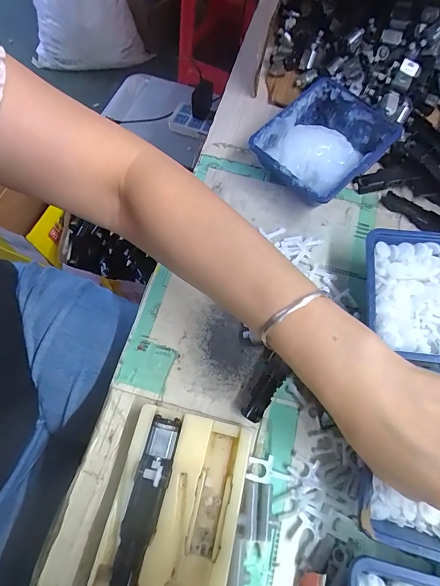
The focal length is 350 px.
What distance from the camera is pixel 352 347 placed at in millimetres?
202

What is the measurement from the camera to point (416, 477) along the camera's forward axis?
0.189 metres

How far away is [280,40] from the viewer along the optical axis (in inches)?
19.12

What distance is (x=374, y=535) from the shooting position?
225 mm

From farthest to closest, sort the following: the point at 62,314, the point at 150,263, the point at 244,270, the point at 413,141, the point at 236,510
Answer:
the point at 150,263 > the point at 413,141 > the point at 62,314 > the point at 236,510 > the point at 244,270

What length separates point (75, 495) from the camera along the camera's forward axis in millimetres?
269

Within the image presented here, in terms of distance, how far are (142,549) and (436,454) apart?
196 mm

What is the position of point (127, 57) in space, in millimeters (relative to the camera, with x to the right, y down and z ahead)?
(-379, -967, 1442)

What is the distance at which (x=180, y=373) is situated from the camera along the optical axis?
0.309 meters

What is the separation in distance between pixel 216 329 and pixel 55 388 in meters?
0.174

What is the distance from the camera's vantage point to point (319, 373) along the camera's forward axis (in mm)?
205

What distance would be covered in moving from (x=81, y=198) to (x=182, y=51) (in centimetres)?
127.8

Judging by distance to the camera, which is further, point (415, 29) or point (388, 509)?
point (415, 29)

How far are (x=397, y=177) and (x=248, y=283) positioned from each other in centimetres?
27.8

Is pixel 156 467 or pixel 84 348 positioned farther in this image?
pixel 84 348

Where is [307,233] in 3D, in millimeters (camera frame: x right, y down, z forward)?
(93, -64, 373)

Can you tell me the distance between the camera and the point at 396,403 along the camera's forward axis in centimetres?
19.3

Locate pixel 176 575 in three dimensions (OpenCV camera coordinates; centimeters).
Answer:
(-2.9, 19.2, 23.7)

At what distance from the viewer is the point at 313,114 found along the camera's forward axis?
412 mm

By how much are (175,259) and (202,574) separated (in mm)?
216

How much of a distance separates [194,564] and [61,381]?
0.665 feet

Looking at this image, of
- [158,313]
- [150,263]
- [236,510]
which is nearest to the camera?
[236,510]

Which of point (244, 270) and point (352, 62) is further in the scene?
point (352, 62)
